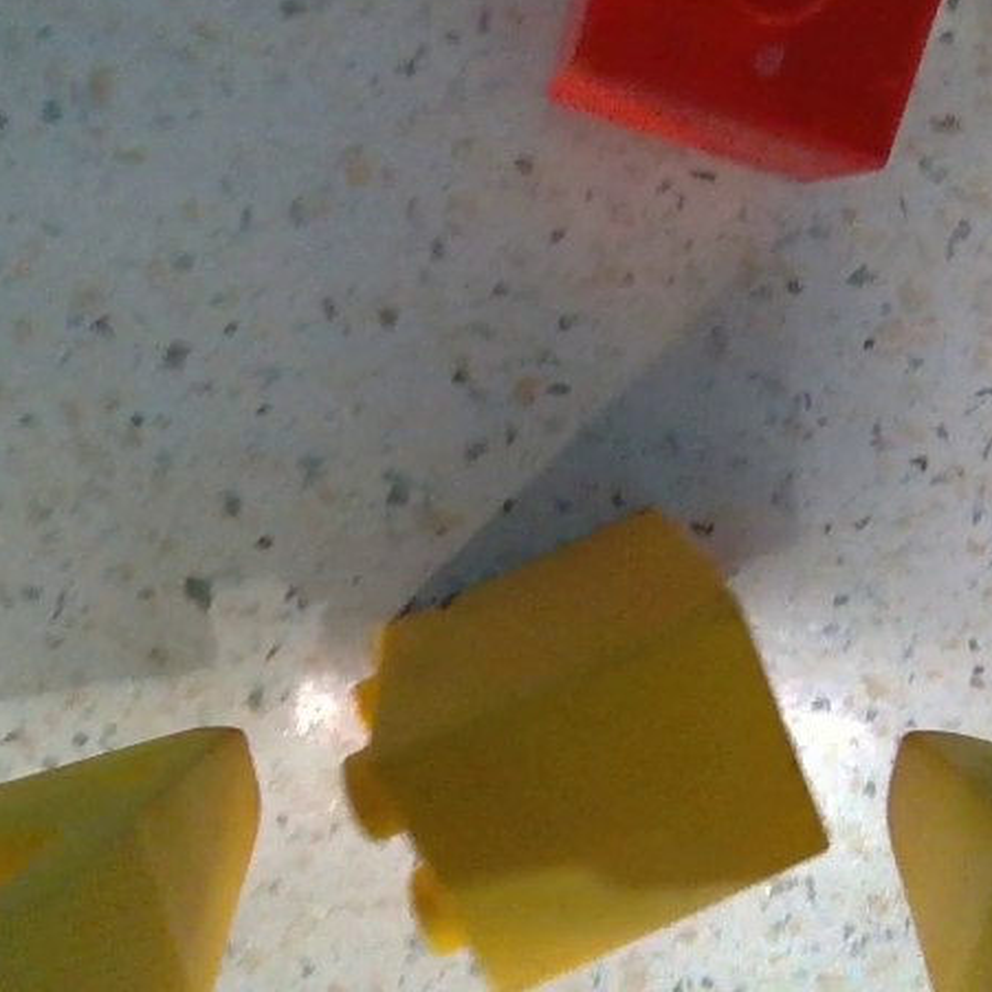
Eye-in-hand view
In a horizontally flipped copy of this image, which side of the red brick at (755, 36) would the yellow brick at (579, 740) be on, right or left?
right
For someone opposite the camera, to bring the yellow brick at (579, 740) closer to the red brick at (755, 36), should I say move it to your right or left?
left
